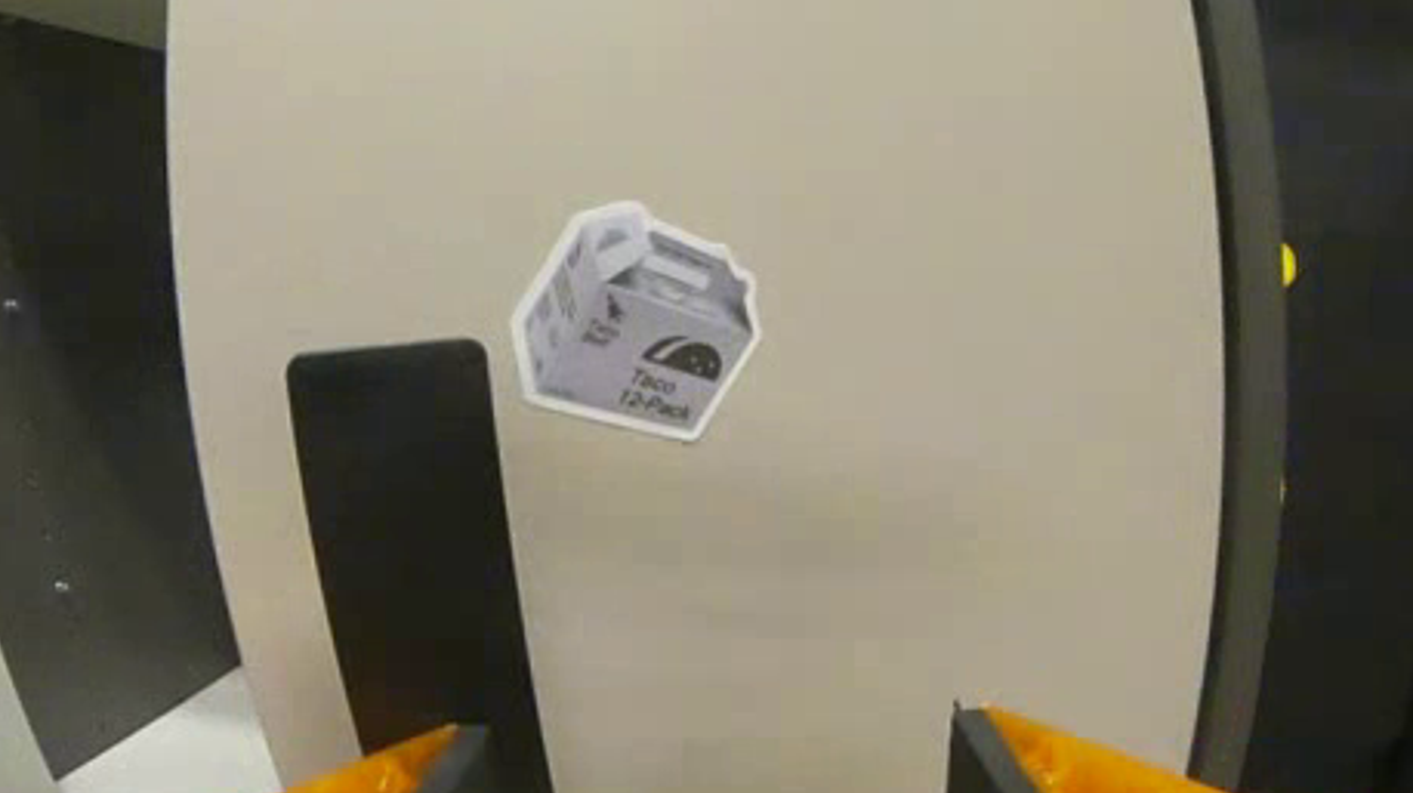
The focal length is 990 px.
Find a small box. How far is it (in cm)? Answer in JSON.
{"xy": [633, 319], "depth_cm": 23.8}
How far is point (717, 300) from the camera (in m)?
0.238
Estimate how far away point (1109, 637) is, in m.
0.245
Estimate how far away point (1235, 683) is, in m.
0.246
